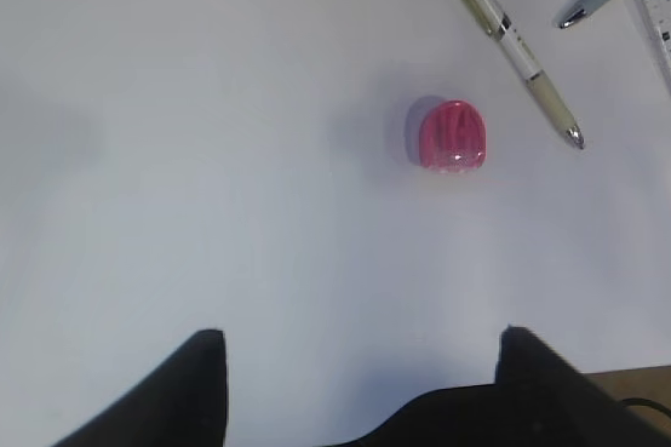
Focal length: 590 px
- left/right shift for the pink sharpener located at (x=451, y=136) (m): right: 0.053
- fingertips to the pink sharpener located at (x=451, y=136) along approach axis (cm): 23.7
